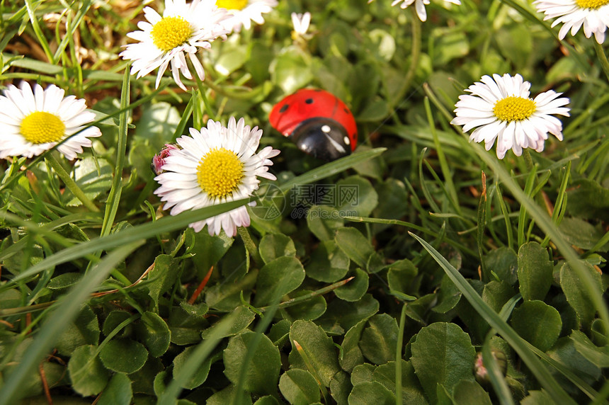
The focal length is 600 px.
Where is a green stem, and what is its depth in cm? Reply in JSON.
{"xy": [412, 56], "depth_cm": 14.2}
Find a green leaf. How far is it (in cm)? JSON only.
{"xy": [581, 291], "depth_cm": 10.5}
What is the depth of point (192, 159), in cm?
10.3
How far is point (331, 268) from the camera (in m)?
0.117
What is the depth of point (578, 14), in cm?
11.1
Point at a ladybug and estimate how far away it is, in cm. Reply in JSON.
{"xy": [316, 123], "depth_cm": 12.6}
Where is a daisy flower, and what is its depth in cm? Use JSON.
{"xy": [215, 172], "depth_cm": 10.0}
